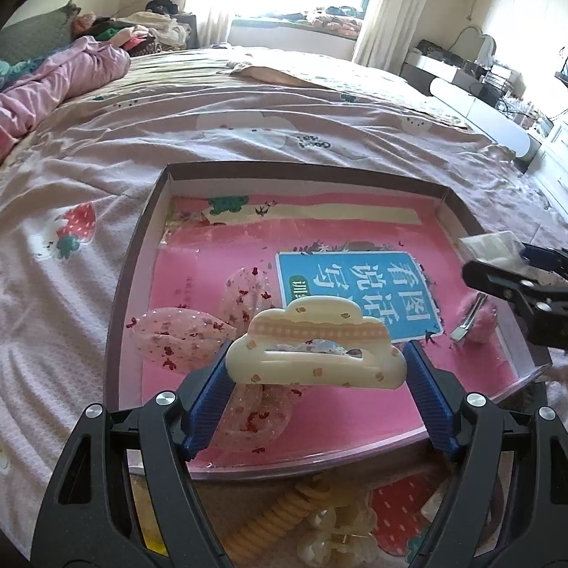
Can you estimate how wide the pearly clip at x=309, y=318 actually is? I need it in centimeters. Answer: Close to 3.3 cm.
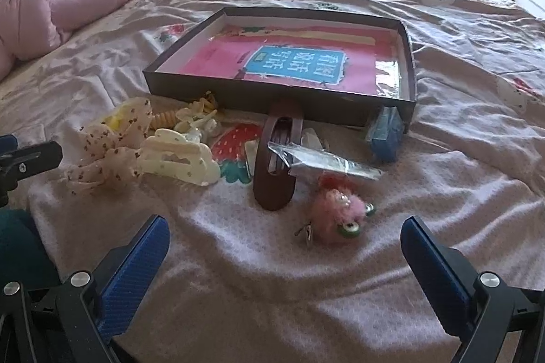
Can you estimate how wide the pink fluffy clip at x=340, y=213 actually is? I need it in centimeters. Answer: Close to 3.6 cm.
